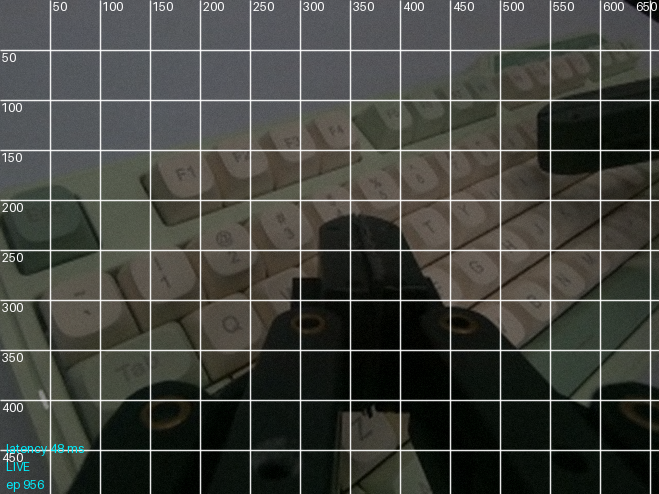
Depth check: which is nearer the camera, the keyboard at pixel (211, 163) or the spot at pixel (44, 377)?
The spot at pixel (44, 377), by the look of it.

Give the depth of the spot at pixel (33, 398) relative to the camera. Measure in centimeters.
9.5 centimetres.

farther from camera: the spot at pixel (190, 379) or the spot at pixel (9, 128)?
Looks like the spot at pixel (9, 128).

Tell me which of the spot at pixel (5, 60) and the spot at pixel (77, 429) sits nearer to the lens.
The spot at pixel (77, 429), it seems.

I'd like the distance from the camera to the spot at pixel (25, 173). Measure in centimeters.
Around 15.8 centimetres.

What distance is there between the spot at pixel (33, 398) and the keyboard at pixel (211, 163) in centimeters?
About 7.8 centimetres apart.

